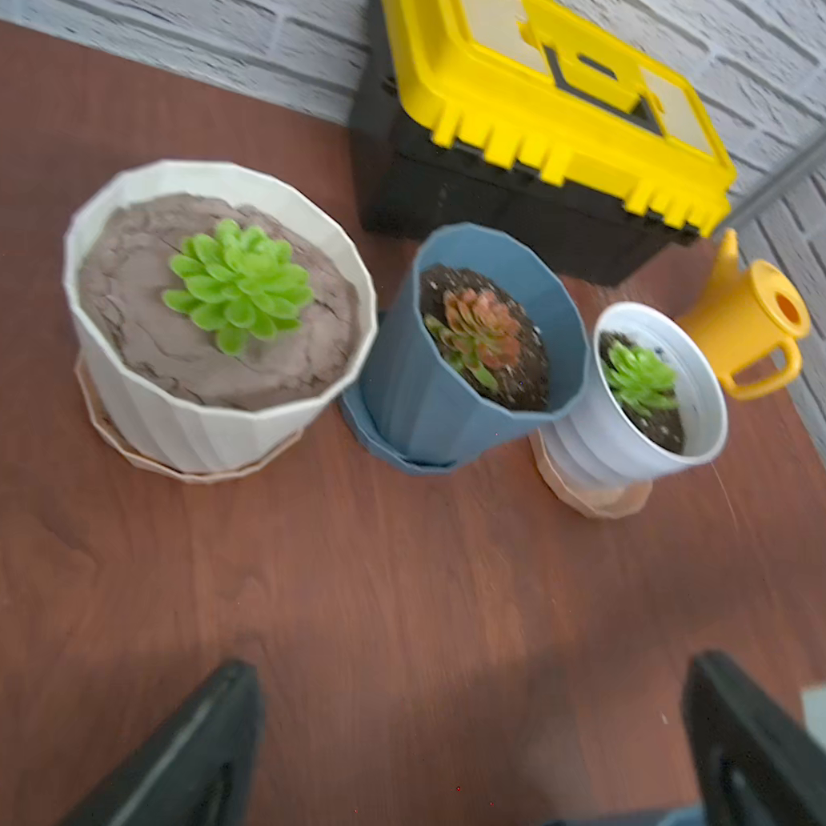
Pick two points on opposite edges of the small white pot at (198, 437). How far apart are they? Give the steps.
True size ≈ 14.2 cm
Opposite edges: (94, 384), (328, 216)
Size in the image = sqrt((328 - 94)^2 + (384 - 216)^2) = 288 px
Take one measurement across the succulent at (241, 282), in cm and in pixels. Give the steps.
True size ≈ 5.5 cm
Opposite edges: (203, 329), (278, 239)
Size in the image = sqrt((278 - 203)^2 + (329 - 239)^2) = 117 px
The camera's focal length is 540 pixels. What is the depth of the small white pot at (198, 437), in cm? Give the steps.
Distance = focal length * true size / size in the image = 540 * 14.2 / 288 = 26.6 cm
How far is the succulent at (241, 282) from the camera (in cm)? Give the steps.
Distance = focal length * true size / size in the image = 540 * 5.5 / 117 = 25.4 cm
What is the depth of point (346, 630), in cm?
33.5
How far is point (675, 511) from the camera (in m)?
0.543
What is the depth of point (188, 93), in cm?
46.8
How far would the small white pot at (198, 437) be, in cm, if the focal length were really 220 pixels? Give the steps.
Distance = focal length * true size / size in the image = 220 * 14.2 / 288 = 10.8 cm
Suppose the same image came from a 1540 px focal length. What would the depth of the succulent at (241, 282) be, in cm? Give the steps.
Distance = focal length * true size / size in the image = 1540 * 5.5 / 117 = 72.4 cm
